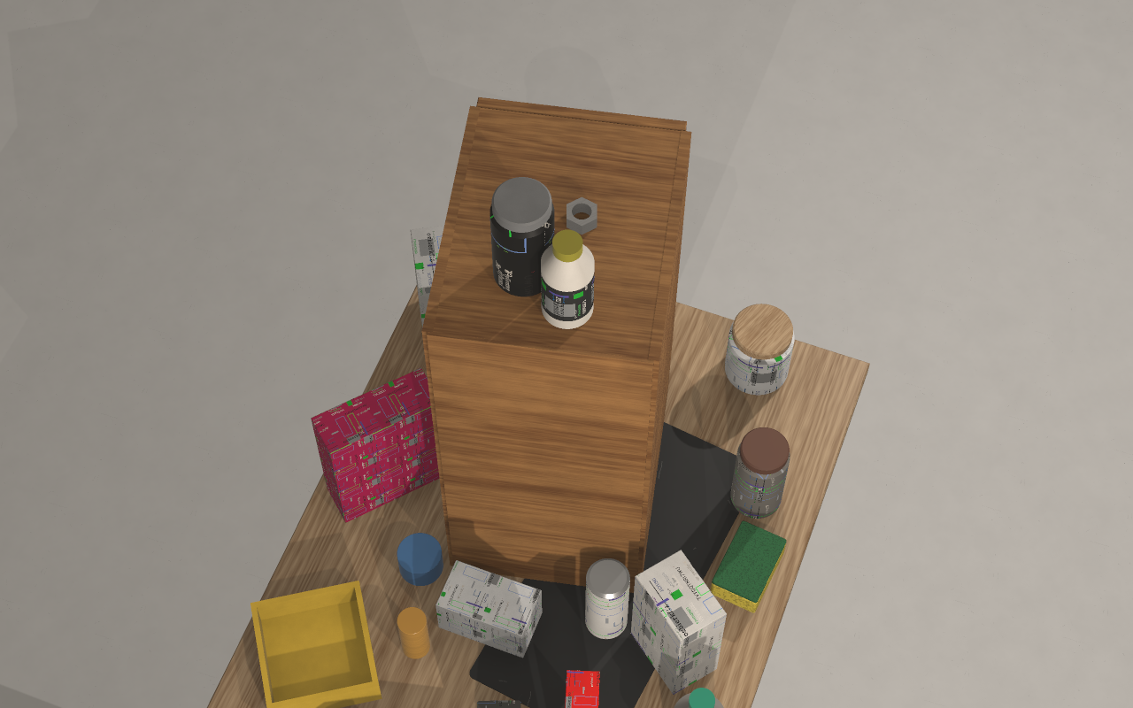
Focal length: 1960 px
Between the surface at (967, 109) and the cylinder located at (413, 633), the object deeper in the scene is the surface at (967, 109).
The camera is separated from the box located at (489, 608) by 2.40m.
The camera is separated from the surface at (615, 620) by 2.41m.
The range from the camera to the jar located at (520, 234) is 1.93m.
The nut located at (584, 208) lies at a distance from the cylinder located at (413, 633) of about 0.61m.
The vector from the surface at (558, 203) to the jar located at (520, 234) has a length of 0.17m.
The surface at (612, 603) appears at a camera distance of 2.36m.
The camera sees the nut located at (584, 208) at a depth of 2.08m.
